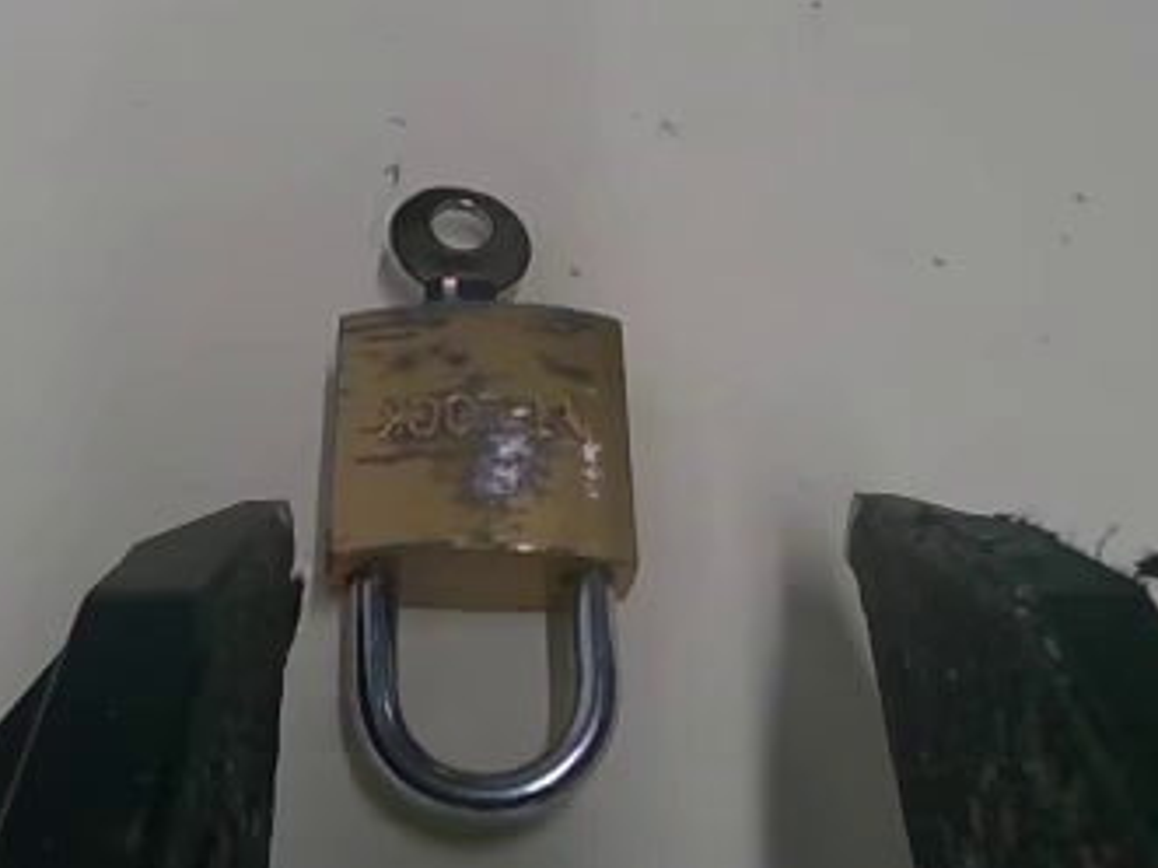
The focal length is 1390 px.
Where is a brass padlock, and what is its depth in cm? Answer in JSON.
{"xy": [481, 449], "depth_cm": 10.2}
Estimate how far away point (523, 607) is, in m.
0.107
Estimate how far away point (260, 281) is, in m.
0.124
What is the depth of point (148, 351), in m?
0.120
